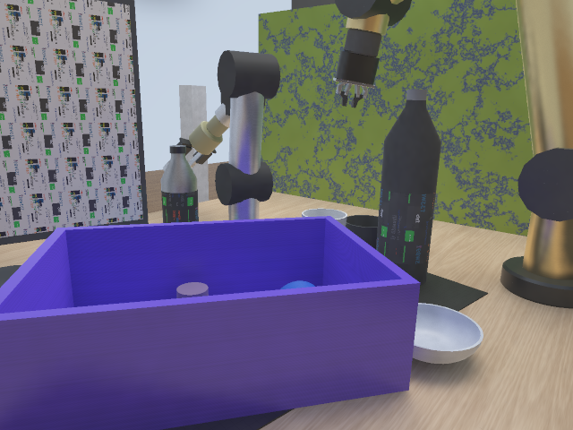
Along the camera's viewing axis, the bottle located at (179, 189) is 79.2 cm out.
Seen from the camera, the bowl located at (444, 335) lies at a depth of 53.9 cm.
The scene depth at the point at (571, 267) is 64.9 cm.
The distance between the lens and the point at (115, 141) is 70.4 cm.
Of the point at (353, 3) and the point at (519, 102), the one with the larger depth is the point at (519, 102).
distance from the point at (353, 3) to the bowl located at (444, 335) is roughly 61.7 cm
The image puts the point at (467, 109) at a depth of 102.4 cm.
